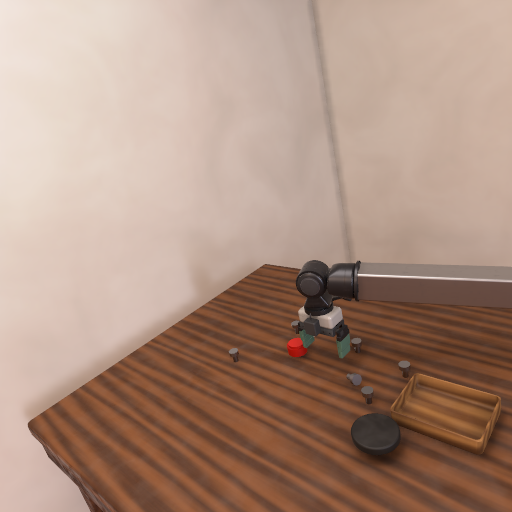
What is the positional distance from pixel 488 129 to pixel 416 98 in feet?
1.105

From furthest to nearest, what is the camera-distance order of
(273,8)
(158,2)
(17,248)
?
1. (273,8)
2. (158,2)
3. (17,248)

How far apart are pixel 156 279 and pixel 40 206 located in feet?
1.556

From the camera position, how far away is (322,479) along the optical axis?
789mm

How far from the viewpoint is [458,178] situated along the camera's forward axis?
1.977 metres

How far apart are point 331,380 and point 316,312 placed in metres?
0.172

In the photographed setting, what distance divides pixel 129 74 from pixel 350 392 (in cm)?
118.9

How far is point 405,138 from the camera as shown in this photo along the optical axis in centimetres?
206.0

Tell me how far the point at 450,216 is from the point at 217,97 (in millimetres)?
1221

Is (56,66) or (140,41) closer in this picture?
(56,66)

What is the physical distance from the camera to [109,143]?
4.591 ft

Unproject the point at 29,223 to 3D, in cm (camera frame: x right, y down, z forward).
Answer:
(-64.9, -9.3, 124.5)

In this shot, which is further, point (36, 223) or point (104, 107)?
point (104, 107)

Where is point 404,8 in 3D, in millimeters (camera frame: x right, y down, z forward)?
(627, -1045, 1833)

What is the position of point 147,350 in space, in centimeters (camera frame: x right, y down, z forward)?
(-33.6, 29.2, 134.3)

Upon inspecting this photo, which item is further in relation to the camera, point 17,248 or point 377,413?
point 17,248

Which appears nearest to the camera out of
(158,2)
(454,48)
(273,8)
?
(158,2)

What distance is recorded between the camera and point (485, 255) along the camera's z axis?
2043mm

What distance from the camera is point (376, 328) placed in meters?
1.187

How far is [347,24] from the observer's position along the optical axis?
201.6cm

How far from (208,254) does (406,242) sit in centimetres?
112.0

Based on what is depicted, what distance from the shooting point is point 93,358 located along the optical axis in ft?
4.693

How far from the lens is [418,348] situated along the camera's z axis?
107.0cm
